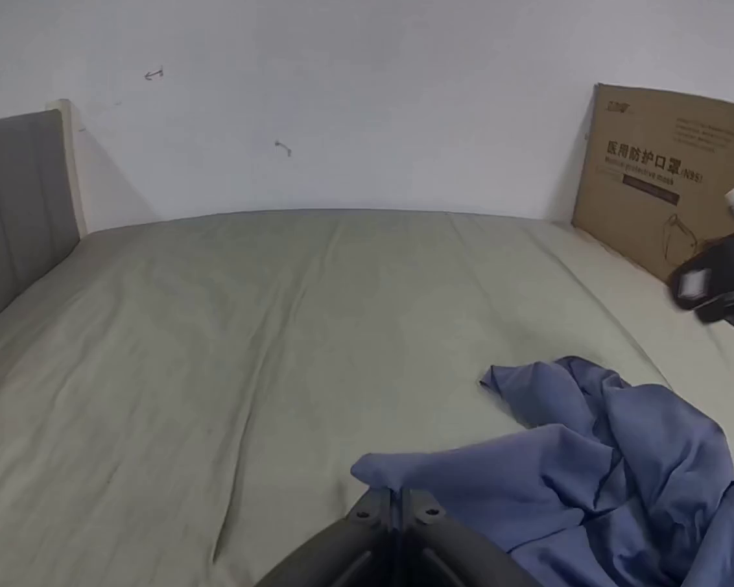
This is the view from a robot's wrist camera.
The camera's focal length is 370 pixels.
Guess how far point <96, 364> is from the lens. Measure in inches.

Estimated at 14.0 in.

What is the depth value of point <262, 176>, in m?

Close to 0.922 m.

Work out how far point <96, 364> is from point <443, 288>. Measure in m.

Roughly 0.486 m.

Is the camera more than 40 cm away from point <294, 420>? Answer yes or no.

no

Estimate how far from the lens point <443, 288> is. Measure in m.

I'd say 0.557 m.

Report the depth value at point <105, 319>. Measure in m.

The depth is 0.444 m.

